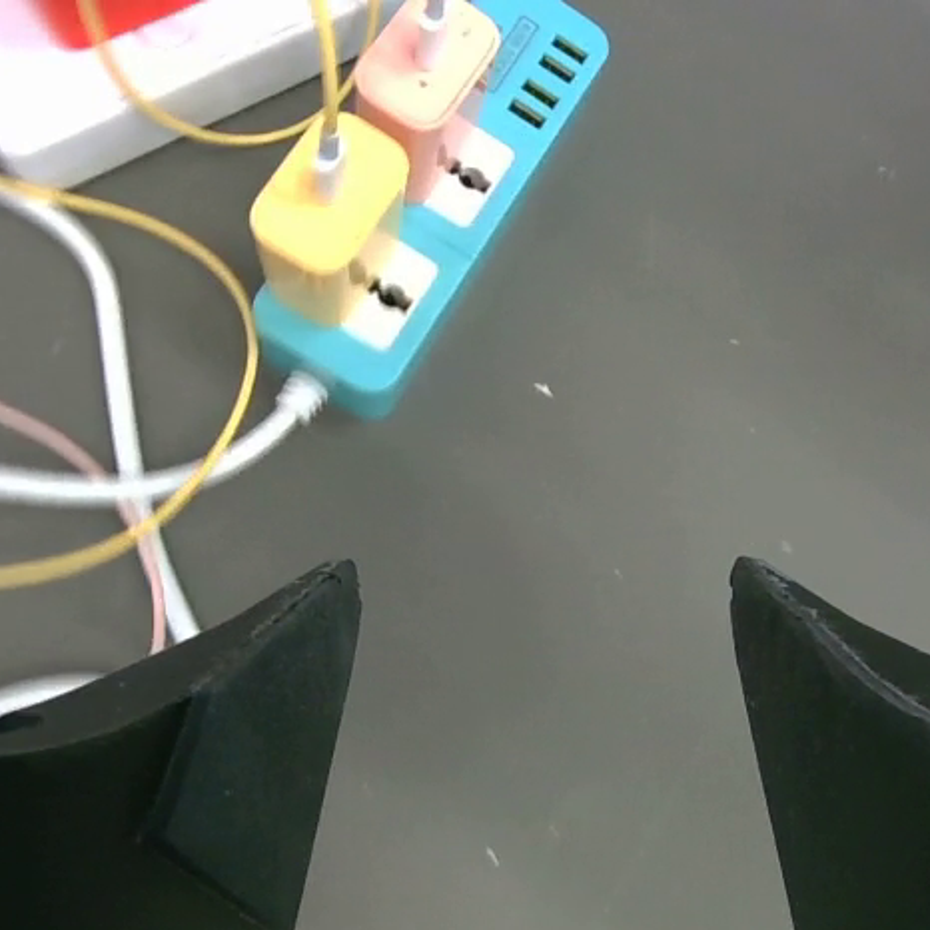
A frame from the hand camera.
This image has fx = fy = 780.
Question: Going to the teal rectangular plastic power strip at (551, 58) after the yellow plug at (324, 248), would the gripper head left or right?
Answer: right

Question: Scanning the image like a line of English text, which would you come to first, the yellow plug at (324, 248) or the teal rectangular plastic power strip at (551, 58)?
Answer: the yellow plug

